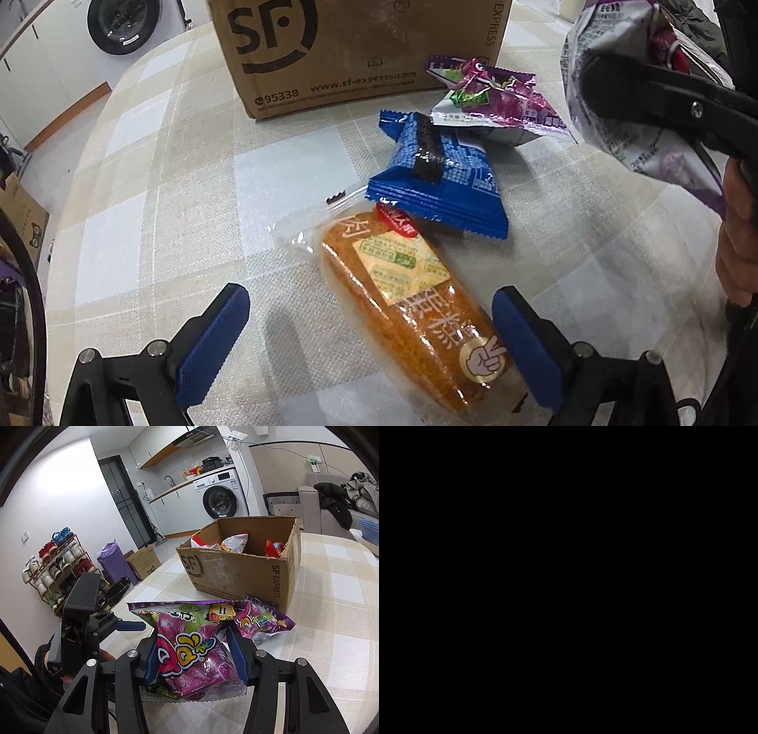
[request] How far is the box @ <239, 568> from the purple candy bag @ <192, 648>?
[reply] The distance is about 14.5 cm.
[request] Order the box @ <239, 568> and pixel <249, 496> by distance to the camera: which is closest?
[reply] The box @ <239, 568> sits closer.
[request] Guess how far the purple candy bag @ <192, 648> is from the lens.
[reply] 9.2 cm, roughly.
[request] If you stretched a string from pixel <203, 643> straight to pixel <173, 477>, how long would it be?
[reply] About 357.7 cm apart.
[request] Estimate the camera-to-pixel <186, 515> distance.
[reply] 263.8 cm.
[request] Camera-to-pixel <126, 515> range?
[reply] Looks like 248.1 cm.
